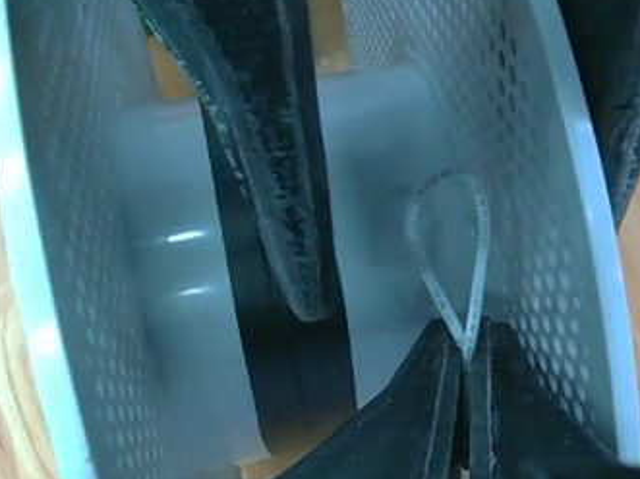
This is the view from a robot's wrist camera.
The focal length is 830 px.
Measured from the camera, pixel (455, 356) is 12 cm away.
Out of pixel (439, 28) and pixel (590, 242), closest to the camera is pixel (590, 242).
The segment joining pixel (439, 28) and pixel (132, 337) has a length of 7 cm.
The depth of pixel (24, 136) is 9 cm.
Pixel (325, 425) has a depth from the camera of 16 cm.
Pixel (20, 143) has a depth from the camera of 9 cm.
